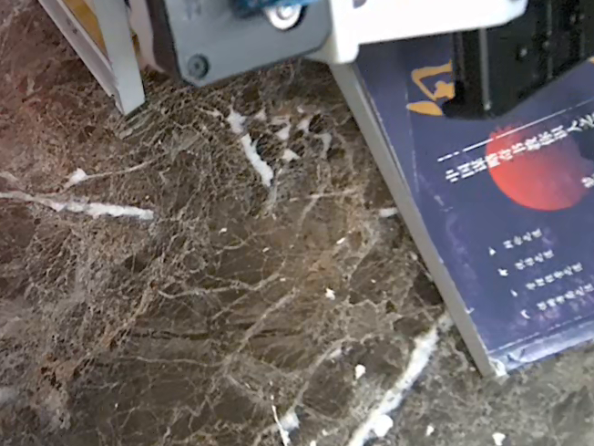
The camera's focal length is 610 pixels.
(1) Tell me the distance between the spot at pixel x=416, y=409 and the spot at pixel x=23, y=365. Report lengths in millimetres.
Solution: 163 millimetres.
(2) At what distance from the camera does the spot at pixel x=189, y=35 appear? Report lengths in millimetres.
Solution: 125 millimetres.
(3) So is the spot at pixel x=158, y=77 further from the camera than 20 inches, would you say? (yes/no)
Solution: No.
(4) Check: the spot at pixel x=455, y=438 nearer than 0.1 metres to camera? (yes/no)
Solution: No.
